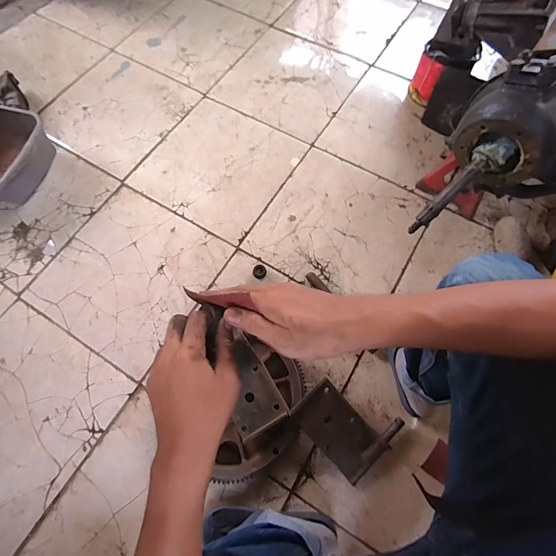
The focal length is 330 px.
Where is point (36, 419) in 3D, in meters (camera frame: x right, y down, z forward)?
(-0.531, 0.311, 0.721)

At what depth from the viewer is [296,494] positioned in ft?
2.169

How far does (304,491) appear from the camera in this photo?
66.4 cm

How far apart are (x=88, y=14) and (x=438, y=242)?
146.4 centimetres

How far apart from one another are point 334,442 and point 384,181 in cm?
70.0

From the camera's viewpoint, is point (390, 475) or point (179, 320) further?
point (390, 475)

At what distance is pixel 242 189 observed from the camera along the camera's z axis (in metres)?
0.934

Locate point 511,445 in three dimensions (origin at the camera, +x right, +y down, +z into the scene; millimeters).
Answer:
(260, 187, 365)

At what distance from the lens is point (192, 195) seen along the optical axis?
0.934 meters

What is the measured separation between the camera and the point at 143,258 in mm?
873

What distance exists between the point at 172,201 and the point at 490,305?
84.7 centimetres

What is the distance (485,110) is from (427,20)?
0.917 meters

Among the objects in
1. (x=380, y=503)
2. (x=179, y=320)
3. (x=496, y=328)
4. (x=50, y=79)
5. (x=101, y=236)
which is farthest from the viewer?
(x=50, y=79)

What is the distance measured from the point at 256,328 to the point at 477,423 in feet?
0.986

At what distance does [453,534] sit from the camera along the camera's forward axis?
1.297 feet

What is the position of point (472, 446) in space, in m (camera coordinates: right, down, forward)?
(0.236, 0.205, 0.398)

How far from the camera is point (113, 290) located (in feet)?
2.758

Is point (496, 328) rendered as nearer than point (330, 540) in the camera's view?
Yes

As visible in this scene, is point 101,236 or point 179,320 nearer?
point 179,320

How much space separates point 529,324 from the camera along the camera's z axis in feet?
0.866

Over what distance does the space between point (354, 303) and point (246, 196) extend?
700mm

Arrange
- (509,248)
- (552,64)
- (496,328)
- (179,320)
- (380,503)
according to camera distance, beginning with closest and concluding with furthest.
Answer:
(496,328), (179,320), (552,64), (380,503), (509,248)

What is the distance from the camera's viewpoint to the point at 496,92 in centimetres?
54.9
